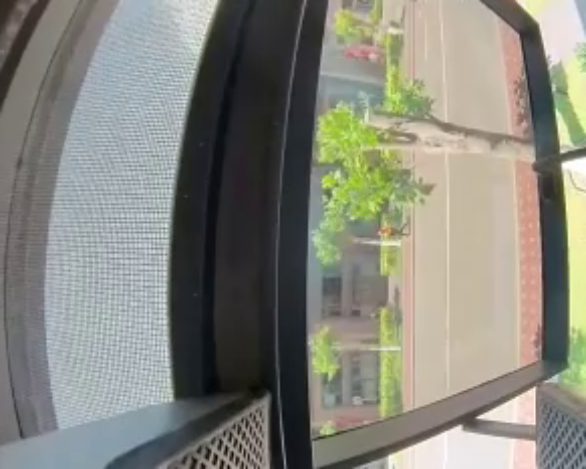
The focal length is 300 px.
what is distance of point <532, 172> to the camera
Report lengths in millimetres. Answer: 479 millimeters
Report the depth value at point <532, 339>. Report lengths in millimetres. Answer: 429 millimeters
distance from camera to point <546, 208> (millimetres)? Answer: 450 millimeters
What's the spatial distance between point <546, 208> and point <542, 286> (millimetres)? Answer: 162 millimeters
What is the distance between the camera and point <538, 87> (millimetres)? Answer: 477 millimeters
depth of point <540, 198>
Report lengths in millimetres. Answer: 463 millimeters
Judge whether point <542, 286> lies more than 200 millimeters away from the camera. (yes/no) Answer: yes
